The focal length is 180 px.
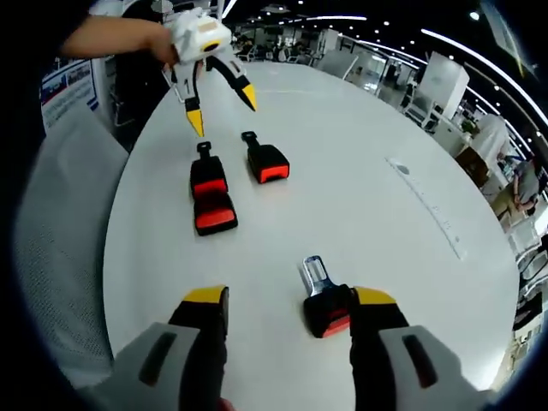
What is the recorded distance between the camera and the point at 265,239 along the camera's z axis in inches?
8.45

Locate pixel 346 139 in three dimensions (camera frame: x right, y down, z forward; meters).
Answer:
(0.158, -0.166, 0.393)

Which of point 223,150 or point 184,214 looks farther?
point 223,150

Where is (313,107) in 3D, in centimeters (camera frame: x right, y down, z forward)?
(10.6, -32.3, 50.6)

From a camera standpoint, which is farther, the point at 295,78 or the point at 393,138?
the point at 295,78

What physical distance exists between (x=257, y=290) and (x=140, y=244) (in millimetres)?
165

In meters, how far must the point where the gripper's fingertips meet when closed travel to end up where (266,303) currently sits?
0.059

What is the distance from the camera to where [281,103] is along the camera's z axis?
1.630 ft

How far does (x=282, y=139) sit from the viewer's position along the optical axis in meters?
0.355

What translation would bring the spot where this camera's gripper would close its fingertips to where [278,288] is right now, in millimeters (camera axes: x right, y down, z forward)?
(-6, 23, 54)

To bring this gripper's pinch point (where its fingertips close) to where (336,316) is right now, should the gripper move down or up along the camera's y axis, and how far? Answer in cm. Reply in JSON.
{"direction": "down", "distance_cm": 3.5}

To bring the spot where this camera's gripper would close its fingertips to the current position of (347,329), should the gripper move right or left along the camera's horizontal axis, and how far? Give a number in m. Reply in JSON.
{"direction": "right", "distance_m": 0.068}

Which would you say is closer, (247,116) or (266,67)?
(247,116)

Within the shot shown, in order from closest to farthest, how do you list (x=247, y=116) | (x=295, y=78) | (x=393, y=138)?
1. (x=247, y=116)
2. (x=393, y=138)
3. (x=295, y=78)

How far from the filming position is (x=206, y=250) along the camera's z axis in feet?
0.643

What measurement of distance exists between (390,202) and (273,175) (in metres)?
0.209

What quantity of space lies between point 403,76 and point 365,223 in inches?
225.55

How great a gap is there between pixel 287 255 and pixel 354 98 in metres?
0.828

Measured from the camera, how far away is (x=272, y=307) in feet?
0.546

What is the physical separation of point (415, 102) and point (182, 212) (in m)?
3.544

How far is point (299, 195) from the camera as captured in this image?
0.864ft

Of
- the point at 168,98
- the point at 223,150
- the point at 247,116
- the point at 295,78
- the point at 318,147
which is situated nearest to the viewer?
the point at 223,150

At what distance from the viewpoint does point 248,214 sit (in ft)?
0.766

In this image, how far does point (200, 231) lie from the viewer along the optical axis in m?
0.194

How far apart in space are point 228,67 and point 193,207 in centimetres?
21.2

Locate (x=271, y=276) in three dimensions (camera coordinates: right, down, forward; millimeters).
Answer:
(-9, 74, 187)

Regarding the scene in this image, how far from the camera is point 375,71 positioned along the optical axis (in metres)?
3.728
